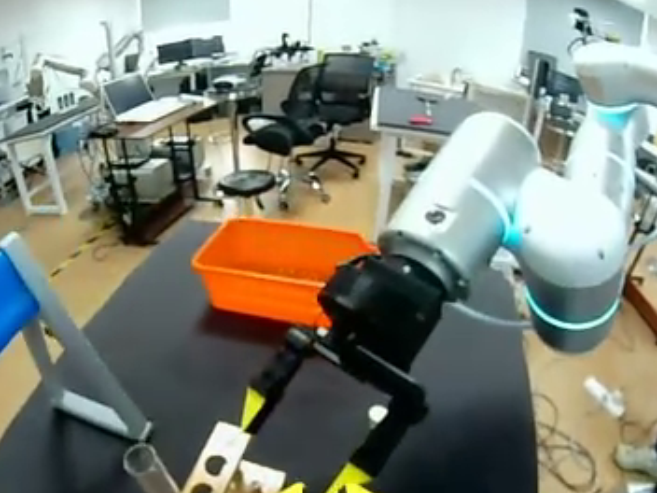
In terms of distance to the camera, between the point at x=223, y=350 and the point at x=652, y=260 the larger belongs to the point at x=652, y=260.
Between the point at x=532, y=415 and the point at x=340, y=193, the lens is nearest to the point at x=532, y=415.
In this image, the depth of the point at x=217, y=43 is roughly 16 feet.
